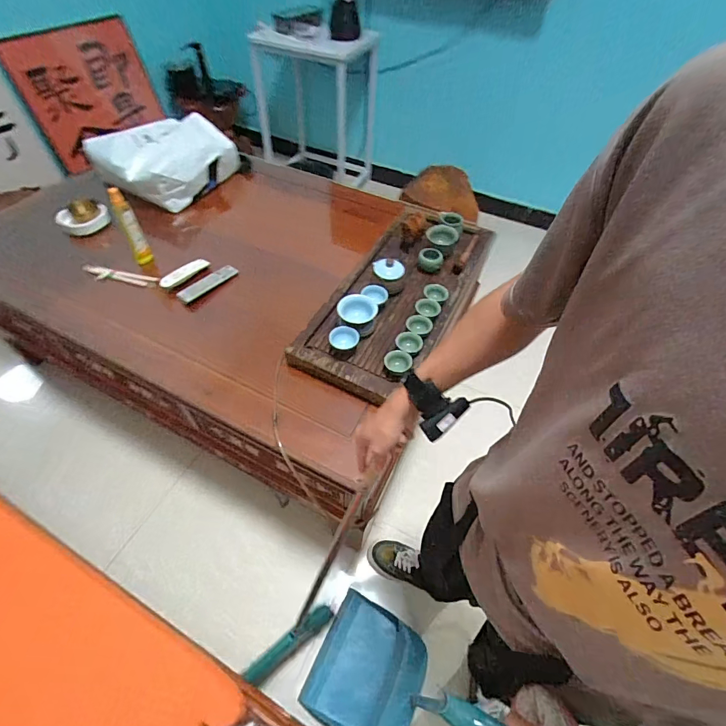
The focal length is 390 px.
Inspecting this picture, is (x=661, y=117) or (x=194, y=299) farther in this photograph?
(x=194, y=299)

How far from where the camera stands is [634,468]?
0.23 metres

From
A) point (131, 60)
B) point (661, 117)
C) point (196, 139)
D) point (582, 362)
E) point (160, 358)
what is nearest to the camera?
point (661, 117)

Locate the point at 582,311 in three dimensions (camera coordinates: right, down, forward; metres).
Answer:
(0.152, -0.036, 0.277)

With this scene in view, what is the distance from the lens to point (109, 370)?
1.01 metres

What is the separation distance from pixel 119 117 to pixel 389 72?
55.04 inches

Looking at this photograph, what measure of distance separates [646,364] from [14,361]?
218.4cm

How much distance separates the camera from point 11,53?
144.1 cm

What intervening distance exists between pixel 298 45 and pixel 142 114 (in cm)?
83.7

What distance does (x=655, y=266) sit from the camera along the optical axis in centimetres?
21.5

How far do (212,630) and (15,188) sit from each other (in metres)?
1.83

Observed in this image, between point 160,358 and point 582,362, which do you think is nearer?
point 582,362

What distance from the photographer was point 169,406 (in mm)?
1014

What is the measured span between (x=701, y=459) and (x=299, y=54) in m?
2.22

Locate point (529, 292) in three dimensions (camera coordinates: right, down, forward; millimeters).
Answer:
(145, -62, 346)

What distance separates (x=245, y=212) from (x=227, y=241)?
0.14 m

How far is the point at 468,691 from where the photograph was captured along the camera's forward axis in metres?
0.95

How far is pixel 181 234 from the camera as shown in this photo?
1355 millimetres

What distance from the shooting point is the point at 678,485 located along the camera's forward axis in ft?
0.68

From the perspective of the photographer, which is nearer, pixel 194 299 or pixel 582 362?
pixel 582 362

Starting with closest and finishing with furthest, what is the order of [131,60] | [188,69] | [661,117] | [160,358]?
[661,117] → [160,358] → [131,60] → [188,69]

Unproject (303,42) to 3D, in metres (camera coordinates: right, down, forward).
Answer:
(-0.268, -1.420, 1.688)

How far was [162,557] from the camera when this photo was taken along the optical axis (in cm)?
110.6
